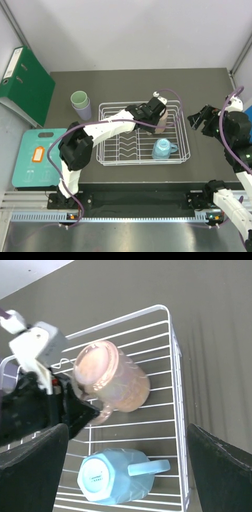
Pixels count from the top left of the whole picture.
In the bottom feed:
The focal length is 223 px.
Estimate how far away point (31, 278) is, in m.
0.718
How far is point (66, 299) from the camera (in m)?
0.619
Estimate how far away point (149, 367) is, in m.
0.443
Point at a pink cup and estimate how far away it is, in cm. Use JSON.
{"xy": [112, 377], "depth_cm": 29.3}
